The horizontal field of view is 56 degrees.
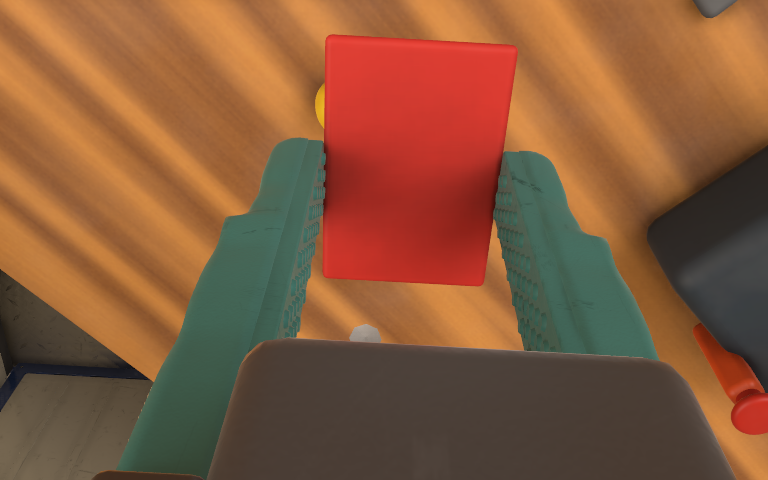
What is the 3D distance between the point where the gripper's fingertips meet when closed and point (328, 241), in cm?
2.5

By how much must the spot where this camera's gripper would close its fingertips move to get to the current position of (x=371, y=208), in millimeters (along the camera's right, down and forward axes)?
(-9, 7, 1)

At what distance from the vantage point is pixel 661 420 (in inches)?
1.79

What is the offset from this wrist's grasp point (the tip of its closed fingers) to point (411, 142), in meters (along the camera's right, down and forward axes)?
(0.000, -0.007, -0.007)

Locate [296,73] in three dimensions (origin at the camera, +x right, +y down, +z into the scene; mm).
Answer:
(-39, -73, 322)

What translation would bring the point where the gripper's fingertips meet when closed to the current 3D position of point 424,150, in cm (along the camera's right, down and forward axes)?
(0.3, -0.6, -0.6)

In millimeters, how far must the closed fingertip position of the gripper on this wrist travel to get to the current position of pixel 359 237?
19

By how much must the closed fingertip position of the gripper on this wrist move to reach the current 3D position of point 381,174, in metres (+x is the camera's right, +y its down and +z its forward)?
(-0.007, -0.001, -0.003)

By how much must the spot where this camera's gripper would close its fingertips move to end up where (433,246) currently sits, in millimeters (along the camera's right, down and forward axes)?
(6, 16, 6)

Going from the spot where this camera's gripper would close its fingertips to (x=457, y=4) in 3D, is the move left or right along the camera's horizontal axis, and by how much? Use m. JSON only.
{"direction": "right", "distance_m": 0.024}

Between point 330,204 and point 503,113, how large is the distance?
0.044 m

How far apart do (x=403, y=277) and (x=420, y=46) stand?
5.7cm

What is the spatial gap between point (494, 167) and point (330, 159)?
0.037 m

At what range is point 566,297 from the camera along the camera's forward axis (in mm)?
114

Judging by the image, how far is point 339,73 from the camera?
0.153 m

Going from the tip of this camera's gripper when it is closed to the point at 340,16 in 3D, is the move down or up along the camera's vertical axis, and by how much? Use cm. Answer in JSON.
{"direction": "up", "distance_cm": 8.0}

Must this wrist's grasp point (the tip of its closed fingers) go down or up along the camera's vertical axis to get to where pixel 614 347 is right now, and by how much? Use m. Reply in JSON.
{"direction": "down", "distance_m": 0.029}

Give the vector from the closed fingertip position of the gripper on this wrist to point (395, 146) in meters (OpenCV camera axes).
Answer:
(-0.004, -0.006, -0.007)

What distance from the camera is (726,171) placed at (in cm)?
34.1

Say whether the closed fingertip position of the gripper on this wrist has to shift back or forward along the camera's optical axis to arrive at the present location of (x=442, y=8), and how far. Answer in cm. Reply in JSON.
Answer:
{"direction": "forward", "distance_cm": 13.8}
